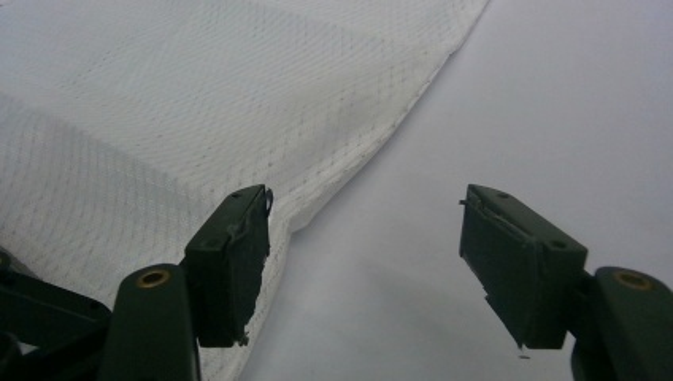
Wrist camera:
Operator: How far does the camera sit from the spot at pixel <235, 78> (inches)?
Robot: 9.1
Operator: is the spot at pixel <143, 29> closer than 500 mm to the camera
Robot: yes
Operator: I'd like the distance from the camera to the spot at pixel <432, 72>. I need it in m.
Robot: 0.219
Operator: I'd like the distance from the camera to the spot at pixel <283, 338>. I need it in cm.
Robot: 14.8
